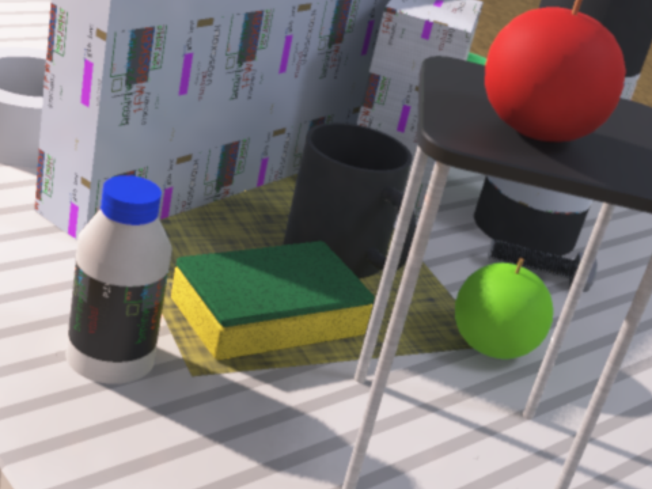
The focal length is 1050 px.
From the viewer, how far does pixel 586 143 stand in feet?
1.570

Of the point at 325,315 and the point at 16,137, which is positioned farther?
the point at 16,137

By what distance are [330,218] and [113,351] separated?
0.195 metres

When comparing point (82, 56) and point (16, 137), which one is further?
point (16, 137)

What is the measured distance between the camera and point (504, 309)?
0.650m

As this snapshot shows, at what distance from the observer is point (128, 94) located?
0.667 meters

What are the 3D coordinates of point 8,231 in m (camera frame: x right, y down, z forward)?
(-0.208, -0.008, 0.699)

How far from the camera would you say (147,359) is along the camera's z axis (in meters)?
0.593

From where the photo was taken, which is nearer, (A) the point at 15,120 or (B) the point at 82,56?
(B) the point at 82,56

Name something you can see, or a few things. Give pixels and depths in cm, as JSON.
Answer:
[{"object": "mug", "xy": [351, 194], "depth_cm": 69.9}, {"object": "box", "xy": [205, 53], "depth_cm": 70.5}, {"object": "bottle", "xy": [120, 284], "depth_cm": 55.4}, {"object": "sponge", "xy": [270, 298], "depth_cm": 63.7}]

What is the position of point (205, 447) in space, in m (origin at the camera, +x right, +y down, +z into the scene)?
(-0.064, 0.108, 0.557)

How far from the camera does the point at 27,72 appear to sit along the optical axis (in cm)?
83.7

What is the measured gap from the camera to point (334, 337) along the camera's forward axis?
662 mm

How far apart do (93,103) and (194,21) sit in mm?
87

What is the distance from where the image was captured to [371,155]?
76.1cm

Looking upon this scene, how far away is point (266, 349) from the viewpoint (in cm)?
63.7

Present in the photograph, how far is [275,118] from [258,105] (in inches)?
1.07

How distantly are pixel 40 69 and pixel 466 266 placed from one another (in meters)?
0.370
